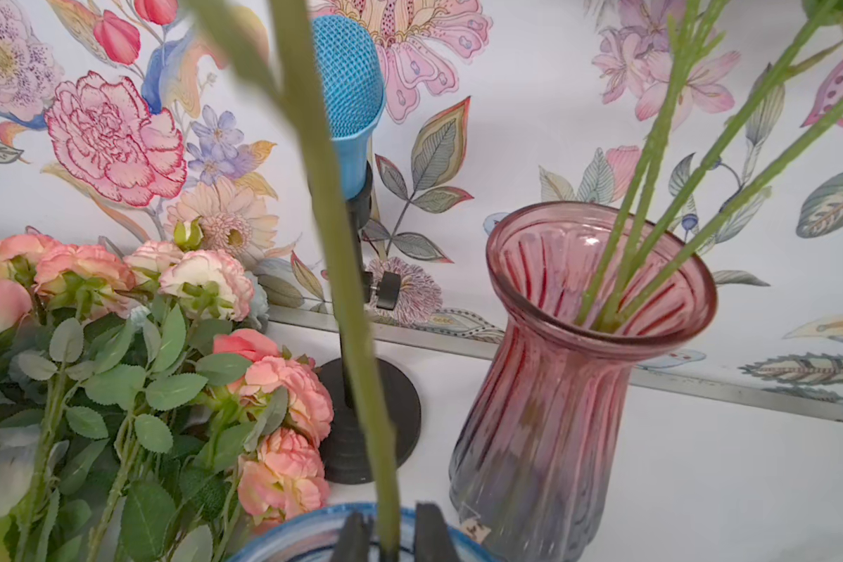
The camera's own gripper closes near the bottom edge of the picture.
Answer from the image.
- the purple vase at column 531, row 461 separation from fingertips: 19.4 centimetres
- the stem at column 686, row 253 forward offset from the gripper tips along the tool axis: 13.6 centimetres
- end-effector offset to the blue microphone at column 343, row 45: left: 2.0 centimetres, then up: 8.0 centimetres, then forward: 16.0 centimetres
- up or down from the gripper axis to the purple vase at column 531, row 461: down
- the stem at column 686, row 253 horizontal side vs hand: right
